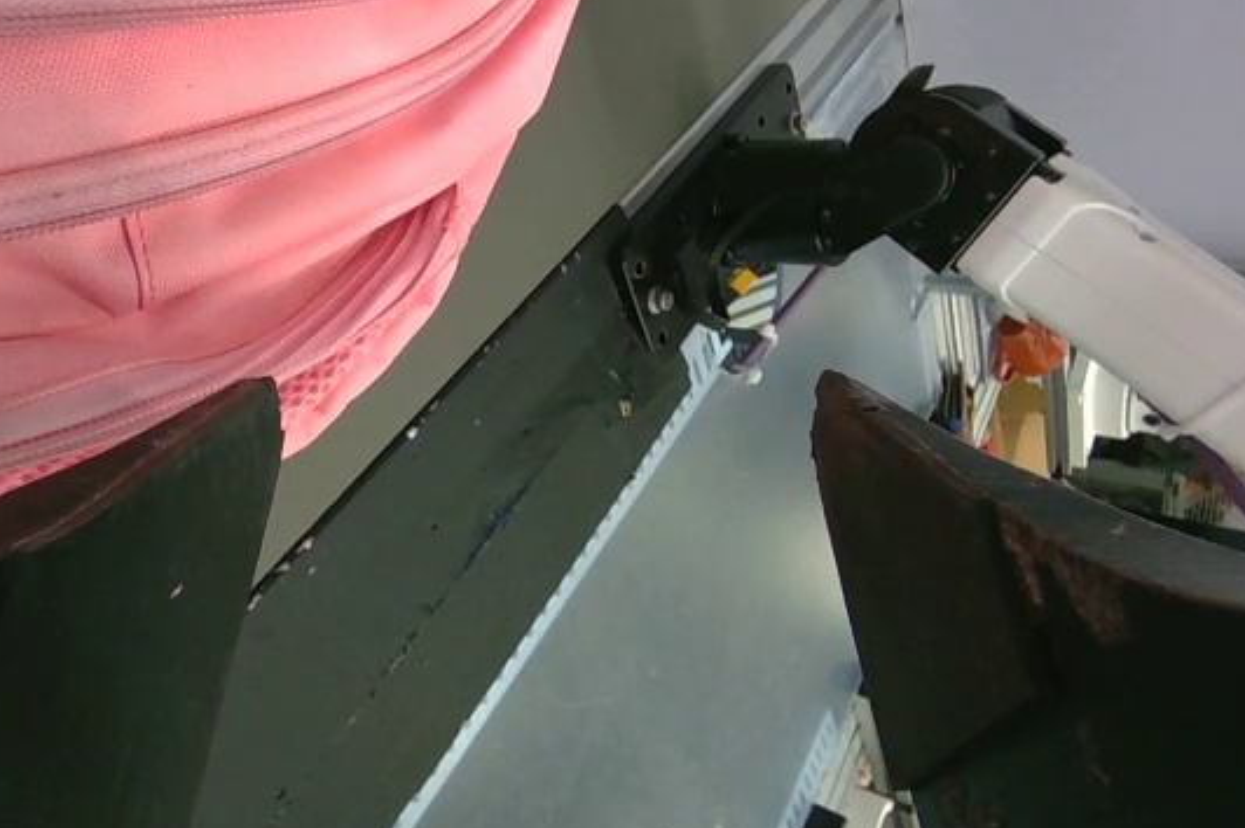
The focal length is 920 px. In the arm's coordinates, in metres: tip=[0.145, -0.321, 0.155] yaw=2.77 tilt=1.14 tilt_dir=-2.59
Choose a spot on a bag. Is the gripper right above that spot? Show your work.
Bag: pixel (174, 17)
Going straight down, the gripper lands at: (290, 363)
Gap right in the picture ≈ -0.039 m
Gap up in the picture ≈ 0.061 m
Picture right, in the arm's axes = (cos(yaw), sin(yaw)) = (cos(2.77), sin(2.77)) = (-0.932, 0.363)
Picture up, in the arm's axes = (-sin(yaw), cos(yaw)) = (-0.363, -0.932)
Move = gap right × picture right + gap up × picture up = -0.039 × (-0.932, 0.363) + 0.061 × (-0.363, -0.932) = (0.014, -0.071) m
Target = tip + move = (0.145, -0.321) + (0.014, -0.071) = (0.159, -0.392) m
Length of the move = √(0.014² + (-0.071)²) = 0.072 m
Lined up (within 0.02 m)? 0.072 ≥ 0.02, so no
